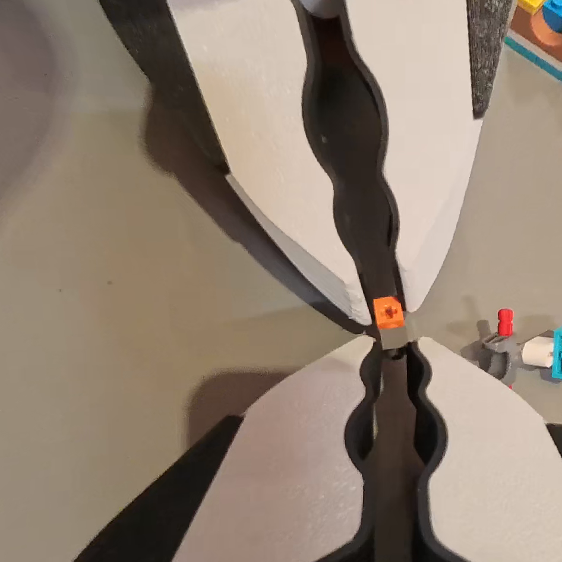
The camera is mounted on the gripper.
the point at (25, 409) camera distance: 164 millimetres
the point at (426, 282)–the point at (269, 365) distance: 58 millimetres
the point at (269, 365) depth from viewpoint: 160 millimetres
the point at (73, 20) depth: 234 millimetres
the point at (174, 18) camera range: 125 millimetres
viewer distance to the point at (426, 282): 138 millimetres
